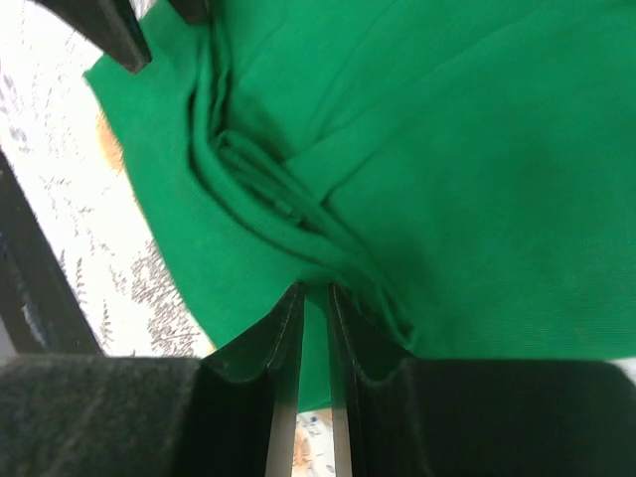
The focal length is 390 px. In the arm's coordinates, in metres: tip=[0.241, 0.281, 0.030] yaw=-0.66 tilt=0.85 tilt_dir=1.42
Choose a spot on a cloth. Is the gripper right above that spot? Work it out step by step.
Cloth: pixel (424, 154)
Where the gripper would land: (314, 293)
Gap right in the image ≈ 0.039 m
Gap up in the image ≈ 0.051 m
Image right, in the arm's axes = (cos(yaw), sin(yaw)) = (cos(-0.66), sin(-0.66)) = (0.790, -0.613)
Image up, in the arm's axes = (-sin(yaw), cos(yaw)) = (0.613, 0.790)
Move = gap right * image right + gap up * image up = 0.039 * (0.790, -0.613) + 0.051 * (0.613, 0.790) = (0.062, 0.016) m
Goal = tip + move = (0.241, 0.281) + (0.062, 0.016) = (0.303, 0.297) m
Length of the move = sqrt(0.062^2 + 0.016^2) = 0.064 m
Lined up (within 0.02 m)? 0.064 >= 0.02, so no
